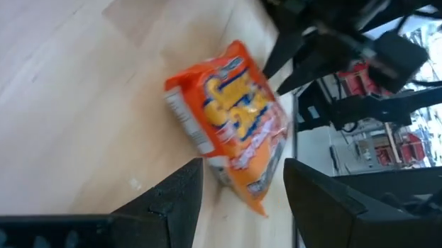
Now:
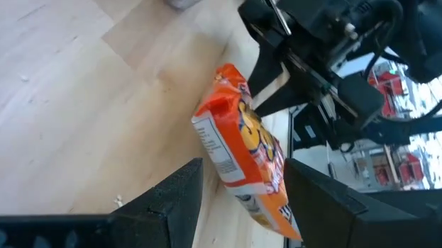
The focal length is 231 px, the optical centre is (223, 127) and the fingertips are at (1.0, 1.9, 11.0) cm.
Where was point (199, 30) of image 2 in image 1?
[198, 10]
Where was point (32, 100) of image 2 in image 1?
[35, 78]
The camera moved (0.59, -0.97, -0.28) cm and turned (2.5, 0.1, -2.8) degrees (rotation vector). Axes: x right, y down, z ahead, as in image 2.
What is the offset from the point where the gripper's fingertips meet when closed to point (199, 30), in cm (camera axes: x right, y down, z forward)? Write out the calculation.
Match in image 1: (198, 10)
Lens distortion: small
Without the rotation = (198, 10) rotated by (-2.5, -0.1, 2.8) degrees = (204, 21)
Disparity in y = 21 - 30 = -9 px, too small to triangulate
Depth by eye ~ 24.7 cm
Right of the camera = (x - centre x) * depth / focal length = (199 - 223) * 24.7 / 231 = -2.6 cm
Down from the camera = (y - centre y) * depth / focal length = (30 - 127) * 24.7 / 231 = -10.4 cm
From the fingertips = (right, down, depth) - fingertips = (-2.6, -10.4, 24.7) - (1.0, 1.9, 11.0) = (-3.6, -12.3, 13.7) cm
Between the fingers? no
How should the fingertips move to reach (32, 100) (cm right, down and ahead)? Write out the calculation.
Match in image 1: (35, 78)
Lens distortion: small
Without the rotation = (35, 78) rotated by (-2.5, -0.1, 2.8) degrees = (38, 79)
Disparity in y = 79 - 100 = -21 px
Pixels from centre = 79 - 127 = -48 px
Depth = (focal length * move down - pixels from centre * move ahead) / disparity = (231 * (-0.97) - (-48) * (-0.28)) / (-21) = (-224.07 - 13.44) / (-21) = -237.51 / (-21) = 11.3 cm
Right of the camera ~ -9.5 cm
Down from the camera ~ -1.4 cm
From the fingertips = (right, down, depth) - fingertips = (-9.5, -1.4, 11.3) - (1.0, 1.9, 11.0) = (-10.5, -3.3, 0.3) cm
Between the fingers? no
